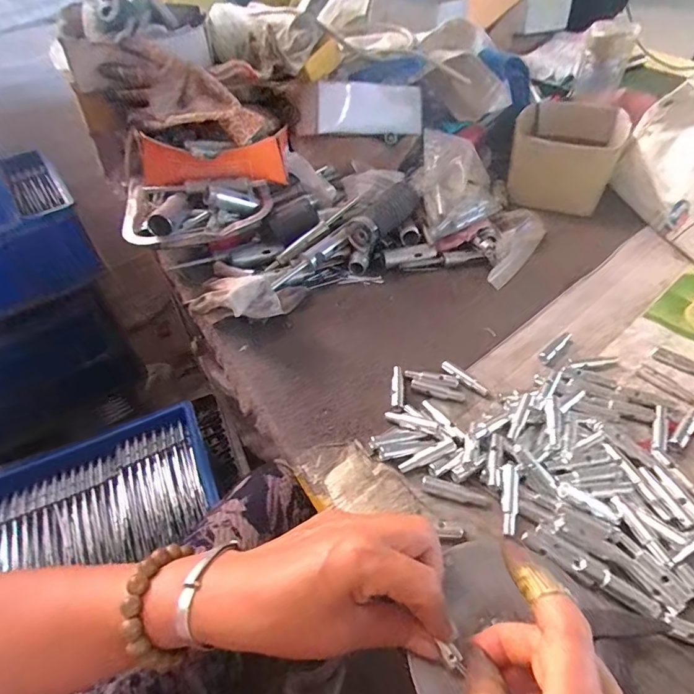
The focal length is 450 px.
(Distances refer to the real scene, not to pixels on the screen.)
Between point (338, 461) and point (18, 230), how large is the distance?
0.652 metres

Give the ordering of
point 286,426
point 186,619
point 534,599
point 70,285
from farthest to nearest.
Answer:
point 70,285 > point 286,426 > point 186,619 > point 534,599

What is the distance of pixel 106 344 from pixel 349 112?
0.700m

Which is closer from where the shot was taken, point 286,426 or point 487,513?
point 487,513

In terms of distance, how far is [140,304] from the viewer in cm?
136.9

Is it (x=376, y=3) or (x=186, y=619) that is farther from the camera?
(x=376, y=3)

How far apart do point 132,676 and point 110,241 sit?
3.233 ft

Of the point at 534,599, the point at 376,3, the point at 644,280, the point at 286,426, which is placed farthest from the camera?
the point at 376,3

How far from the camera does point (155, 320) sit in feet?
4.458

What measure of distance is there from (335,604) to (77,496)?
1.795 ft

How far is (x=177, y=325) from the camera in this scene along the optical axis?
53.70 inches

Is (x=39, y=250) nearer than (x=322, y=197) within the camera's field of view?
No

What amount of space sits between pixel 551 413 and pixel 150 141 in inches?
21.49

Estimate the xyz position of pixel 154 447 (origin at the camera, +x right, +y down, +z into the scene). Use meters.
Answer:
(-0.281, 0.146, 0.653)

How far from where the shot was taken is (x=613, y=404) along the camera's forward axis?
415 millimetres

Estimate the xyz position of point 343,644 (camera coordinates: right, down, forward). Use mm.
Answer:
(-2, 171, 257)

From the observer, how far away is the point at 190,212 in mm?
566

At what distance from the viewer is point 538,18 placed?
2.956 feet

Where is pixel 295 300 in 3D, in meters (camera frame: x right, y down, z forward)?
(-0.060, -0.054, 0.520)

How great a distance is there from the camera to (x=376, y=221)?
1.763 feet

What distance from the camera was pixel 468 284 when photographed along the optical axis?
21.74 inches

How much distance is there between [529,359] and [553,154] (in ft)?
1.121

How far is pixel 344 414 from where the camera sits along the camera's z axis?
416mm
